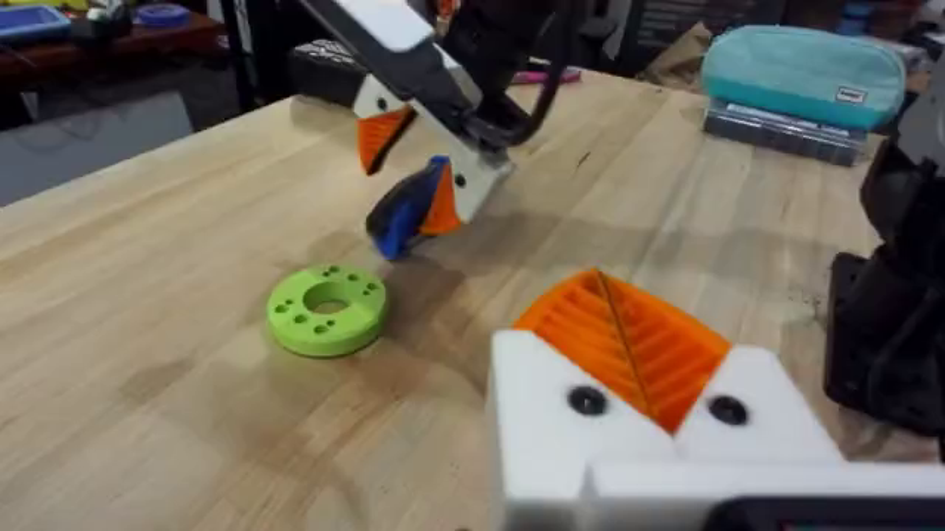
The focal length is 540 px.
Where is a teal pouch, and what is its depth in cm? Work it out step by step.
Location: (812, 74)
Endpoints: (795, 116), (813, 29)
Apparent size = √((813 - 795)² + (116 - 29)²) = 89 px
Real size ≈ 11.3 cm
Depth = focal length · real size / apparent size = 540 · 11.3 / 89 = 68.6 cm
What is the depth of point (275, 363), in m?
0.377
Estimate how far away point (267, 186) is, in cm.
56.9
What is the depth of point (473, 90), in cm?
36.6
